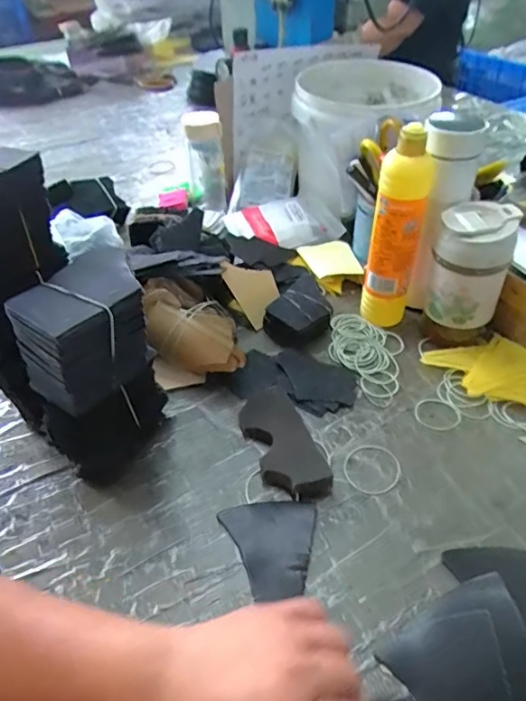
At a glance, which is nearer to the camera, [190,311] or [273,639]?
[273,639]

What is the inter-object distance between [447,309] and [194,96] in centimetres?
93.3

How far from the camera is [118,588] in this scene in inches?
16.20

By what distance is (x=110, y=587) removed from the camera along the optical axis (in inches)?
16.23

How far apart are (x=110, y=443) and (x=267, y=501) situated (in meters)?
0.160

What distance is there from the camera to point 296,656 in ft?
0.927

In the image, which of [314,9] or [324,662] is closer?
[324,662]

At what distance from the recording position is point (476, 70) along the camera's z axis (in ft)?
7.411

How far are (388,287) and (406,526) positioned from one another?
0.278 metres

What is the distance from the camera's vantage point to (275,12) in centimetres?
84.2

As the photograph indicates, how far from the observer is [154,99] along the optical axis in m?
1.277

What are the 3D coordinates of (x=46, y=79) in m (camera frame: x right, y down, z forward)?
(-0.509, -0.637, 1.214)

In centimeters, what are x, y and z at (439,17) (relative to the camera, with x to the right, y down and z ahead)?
(44.3, -83.5, 129.5)

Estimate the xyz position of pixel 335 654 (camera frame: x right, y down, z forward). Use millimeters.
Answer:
(42, 177, 300)

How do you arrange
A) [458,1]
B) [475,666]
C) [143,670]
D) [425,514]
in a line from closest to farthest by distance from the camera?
[143,670] → [475,666] → [425,514] → [458,1]

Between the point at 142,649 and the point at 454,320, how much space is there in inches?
17.85

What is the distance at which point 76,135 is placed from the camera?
115.2 cm

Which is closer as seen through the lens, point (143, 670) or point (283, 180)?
point (143, 670)

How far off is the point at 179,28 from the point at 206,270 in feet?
4.233

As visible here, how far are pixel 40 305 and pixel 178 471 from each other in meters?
0.205

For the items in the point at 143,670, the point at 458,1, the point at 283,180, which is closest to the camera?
the point at 143,670

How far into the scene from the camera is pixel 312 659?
28.4 cm

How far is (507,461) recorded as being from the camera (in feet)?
1.628
